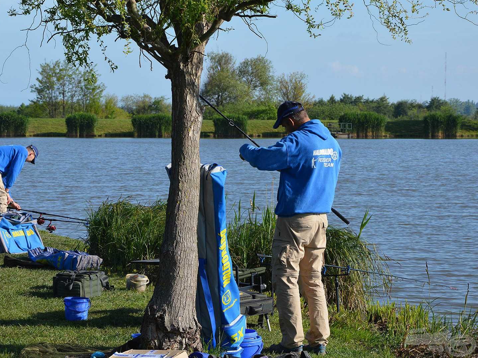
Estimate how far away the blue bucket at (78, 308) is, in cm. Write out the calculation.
Edge pixels: (64, 307), (90, 307)
Actual size ≈ 23.4 cm
Size in pixels = 90 − 64 = 26 px
Focal length ≈ 1300 px
Depth = focal length × actual size ÷ size in pixels = 1300 × 23.4 ÷ 26 = 1170.0 cm
